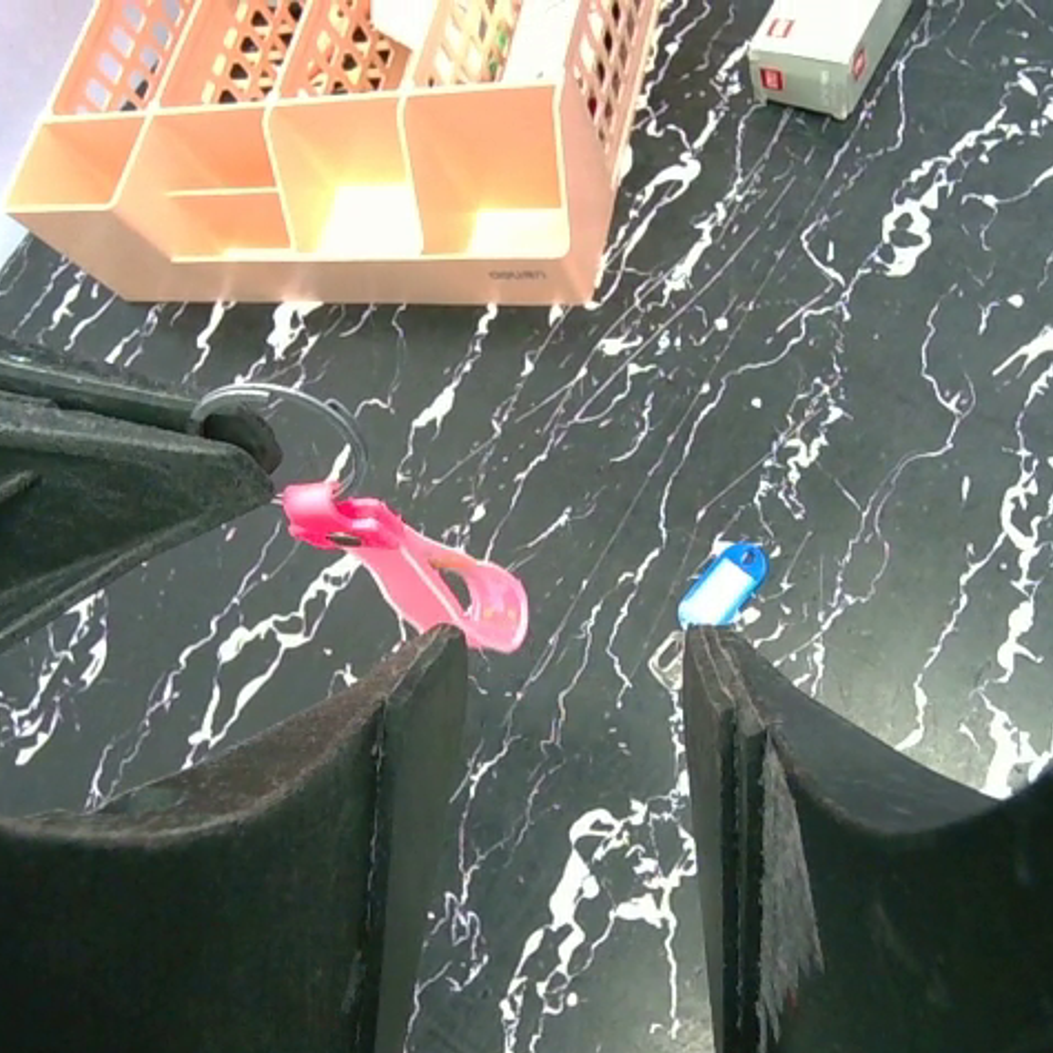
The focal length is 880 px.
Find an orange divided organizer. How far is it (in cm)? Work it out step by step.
Location: (231, 149)
Endpoints: (25, 152), (624, 152)
Size in the image = 624 − 25 = 599 px
True size ≈ 33.9 cm
Depth = focal length × true size / size in the image = 880 × 33.9 / 599 = 49.8 cm
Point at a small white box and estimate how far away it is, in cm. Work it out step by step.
Location: (819, 49)
Endpoints: (750, 59), (881, 59)
Size in the image = 881 − 750 = 131 px
True size ≈ 6.9 cm
Depth = focal length × true size / size in the image = 880 × 6.9 / 131 = 46.4 cm
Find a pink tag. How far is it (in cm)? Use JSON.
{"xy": [400, 555], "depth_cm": 17.9}
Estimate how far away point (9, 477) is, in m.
0.137
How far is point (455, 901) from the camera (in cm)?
37.6
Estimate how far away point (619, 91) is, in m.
0.477
